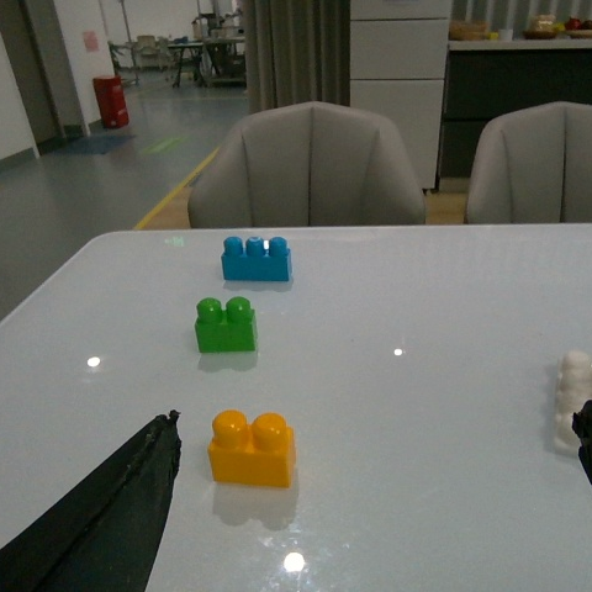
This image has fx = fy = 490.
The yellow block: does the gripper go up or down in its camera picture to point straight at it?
Down
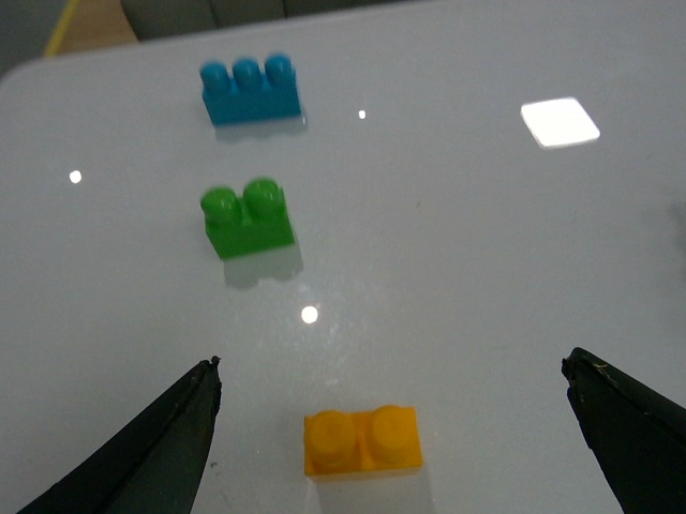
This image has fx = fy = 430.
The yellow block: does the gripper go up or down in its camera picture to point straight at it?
Down
